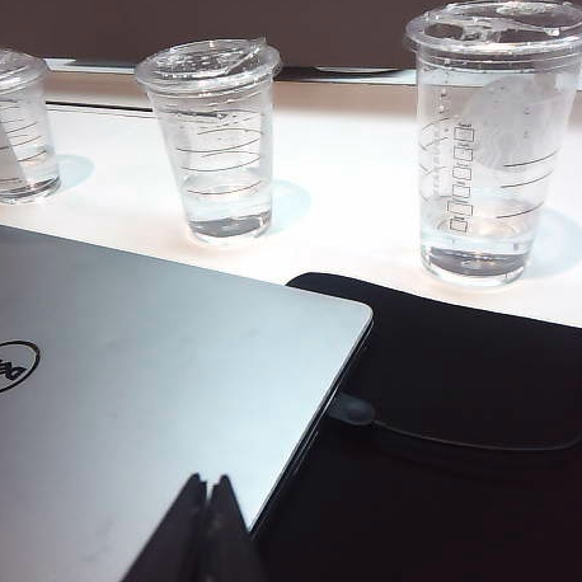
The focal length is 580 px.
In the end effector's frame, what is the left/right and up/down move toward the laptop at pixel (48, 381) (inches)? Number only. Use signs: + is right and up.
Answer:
-4.0, -4.4
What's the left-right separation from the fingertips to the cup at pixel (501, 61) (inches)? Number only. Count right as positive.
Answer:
4.5
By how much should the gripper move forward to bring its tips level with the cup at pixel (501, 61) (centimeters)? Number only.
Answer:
22.2
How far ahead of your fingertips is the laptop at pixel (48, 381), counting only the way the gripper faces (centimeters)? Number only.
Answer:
15.1
